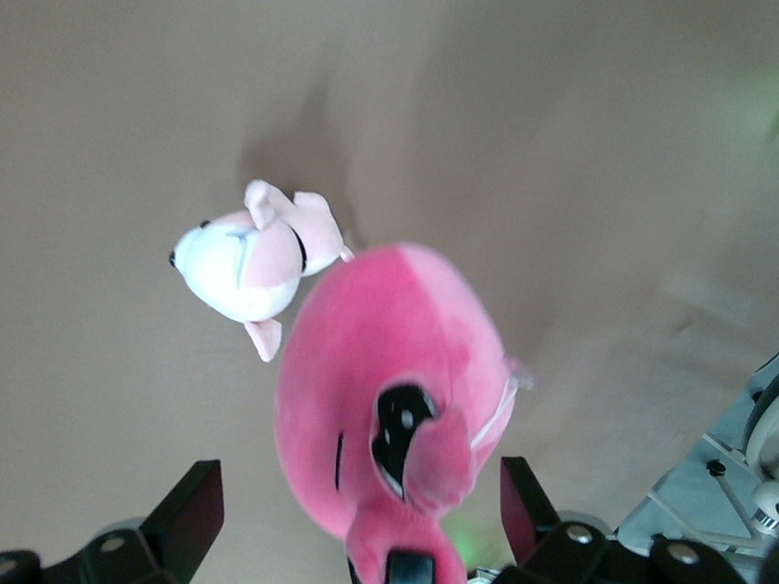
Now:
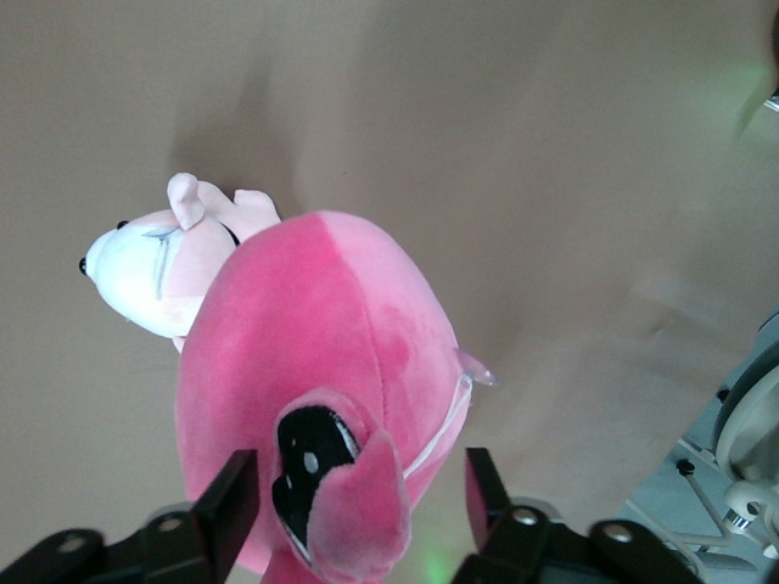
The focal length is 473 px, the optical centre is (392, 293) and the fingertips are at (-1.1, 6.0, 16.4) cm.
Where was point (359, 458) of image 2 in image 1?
[442, 417]
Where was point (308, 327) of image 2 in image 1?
[394, 332]
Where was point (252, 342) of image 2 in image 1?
[350, 342]
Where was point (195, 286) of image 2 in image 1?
[267, 278]
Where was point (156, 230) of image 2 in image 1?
[235, 230]
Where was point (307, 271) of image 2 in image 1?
[392, 290]
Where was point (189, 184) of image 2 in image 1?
[264, 191]
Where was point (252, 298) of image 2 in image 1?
[349, 309]
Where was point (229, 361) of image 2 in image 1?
[331, 356]
